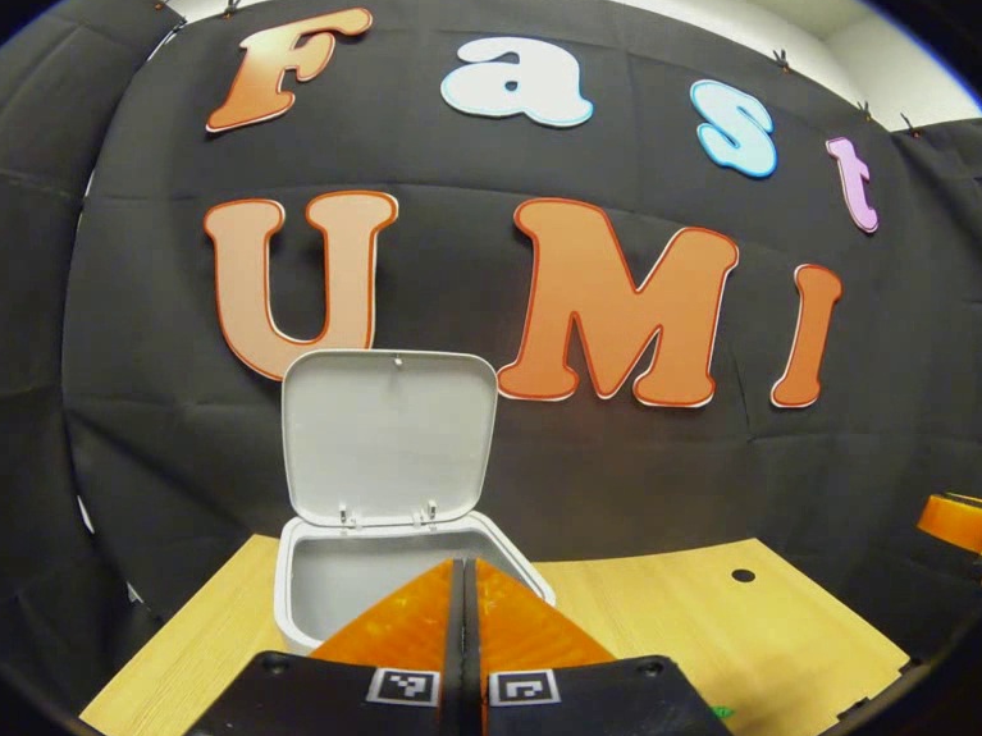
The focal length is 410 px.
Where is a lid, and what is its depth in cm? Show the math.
Position in the image: (388, 408)
Opposite edges: (283, 437), (491, 437)
Size in the image = 491 − 283 = 208 px
Physical size ≈ 21.1 cm
Distance = focal length × physical size / size in the image = 410 × 21.1 / 208 = 41.6 cm
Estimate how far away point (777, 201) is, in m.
0.510
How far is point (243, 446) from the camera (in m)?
0.616
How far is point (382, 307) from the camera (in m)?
0.549
